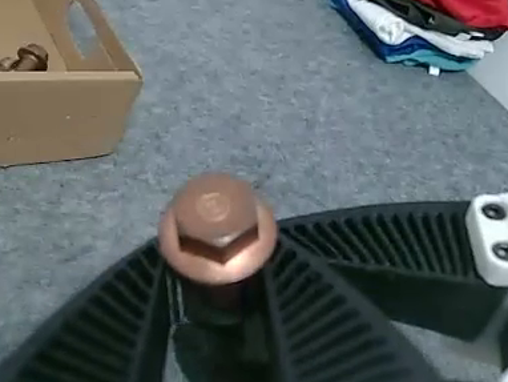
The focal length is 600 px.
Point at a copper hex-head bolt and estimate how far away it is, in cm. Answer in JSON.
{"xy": [217, 226], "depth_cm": 10.6}
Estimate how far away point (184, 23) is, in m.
0.559
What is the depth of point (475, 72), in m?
0.775
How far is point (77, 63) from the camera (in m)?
0.423
